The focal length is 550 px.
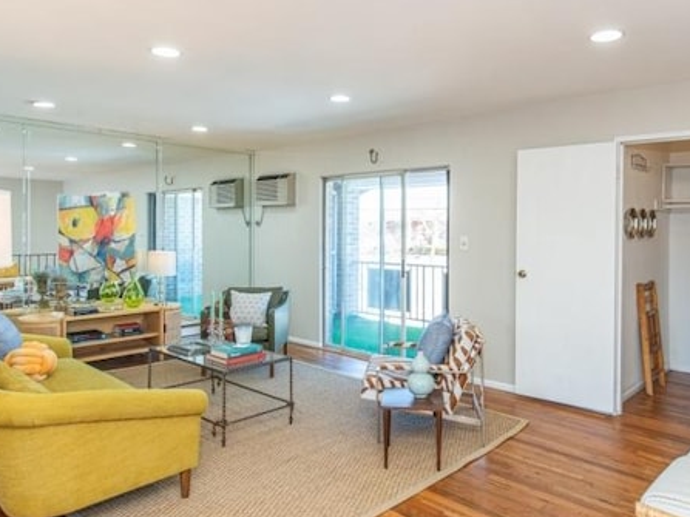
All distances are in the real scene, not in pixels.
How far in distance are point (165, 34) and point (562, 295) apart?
330cm

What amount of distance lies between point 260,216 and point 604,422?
4.65 metres

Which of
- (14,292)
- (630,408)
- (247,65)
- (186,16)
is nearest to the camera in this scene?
(186,16)

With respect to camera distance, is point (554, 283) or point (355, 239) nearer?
point (554, 283)

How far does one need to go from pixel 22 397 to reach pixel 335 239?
4.32 m

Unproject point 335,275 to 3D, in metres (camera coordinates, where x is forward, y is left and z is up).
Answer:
(6.41, 0.10, -0.20)

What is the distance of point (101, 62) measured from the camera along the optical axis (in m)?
3.48

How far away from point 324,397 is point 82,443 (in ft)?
7.68

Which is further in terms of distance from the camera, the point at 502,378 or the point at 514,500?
the point at 502,378

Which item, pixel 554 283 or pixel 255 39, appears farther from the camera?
pixel 554 283

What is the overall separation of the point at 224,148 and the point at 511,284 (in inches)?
158

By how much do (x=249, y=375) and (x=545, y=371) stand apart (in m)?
2.62

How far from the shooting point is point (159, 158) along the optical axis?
20.9 ft

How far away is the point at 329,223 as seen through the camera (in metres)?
6.36

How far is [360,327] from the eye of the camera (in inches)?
245

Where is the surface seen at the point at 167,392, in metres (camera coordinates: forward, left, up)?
(2.72, 0.86, -0.65)

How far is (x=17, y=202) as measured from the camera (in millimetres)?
5301

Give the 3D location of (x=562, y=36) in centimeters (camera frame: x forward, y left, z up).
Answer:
(284, -115, 118)

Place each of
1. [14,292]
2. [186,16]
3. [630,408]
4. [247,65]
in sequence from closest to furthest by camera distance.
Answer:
1. [186,16]
2. [247,65]
3. [630,408]
4. [14,292]

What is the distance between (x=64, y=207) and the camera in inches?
220

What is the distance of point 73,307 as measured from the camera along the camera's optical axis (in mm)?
5459

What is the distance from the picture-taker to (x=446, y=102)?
4362 millimetres

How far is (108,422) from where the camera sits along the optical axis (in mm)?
2503
